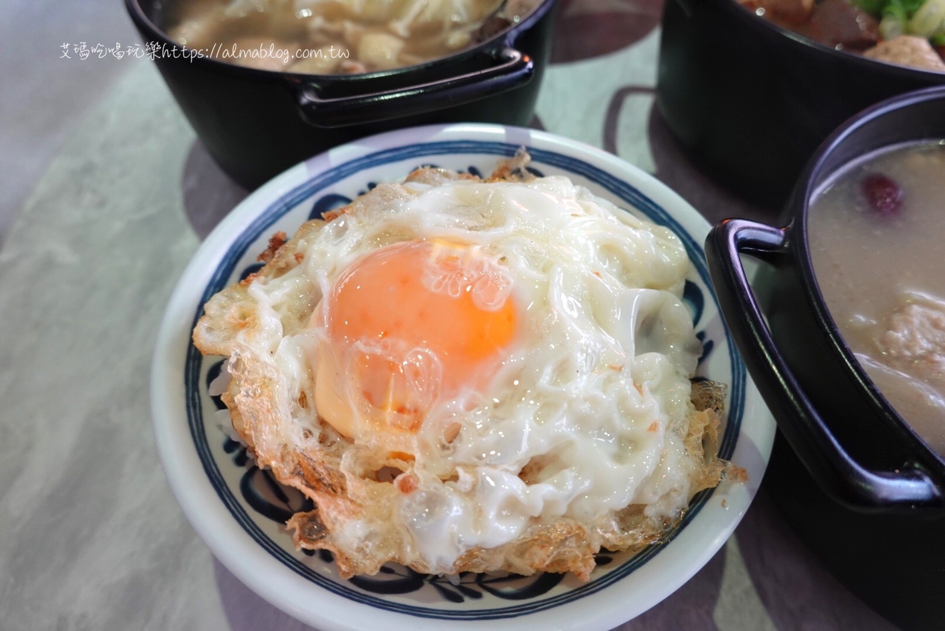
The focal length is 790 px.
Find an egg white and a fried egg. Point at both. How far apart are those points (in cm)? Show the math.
Egg white: at (549, 380), depth ≈ 16.9 cm
Fried egg: at (470, 377), depth ≈ 17.2 cm
Difference in the image plane ≈ 1.7 cm
Depth difference = 17.2 - 16.9 = 0.3 cm
Straight-line distance = √(difference in the image plane² + depth difference²) = √(1.7² + 0.3²) = 1.7 cm
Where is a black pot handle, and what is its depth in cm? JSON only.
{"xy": [416, 93], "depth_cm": 20.4}
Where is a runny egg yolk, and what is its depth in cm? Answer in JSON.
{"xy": [410, 335], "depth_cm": 17.6}
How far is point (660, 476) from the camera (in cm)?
16.5
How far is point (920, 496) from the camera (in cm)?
13.4
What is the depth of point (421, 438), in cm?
16.8
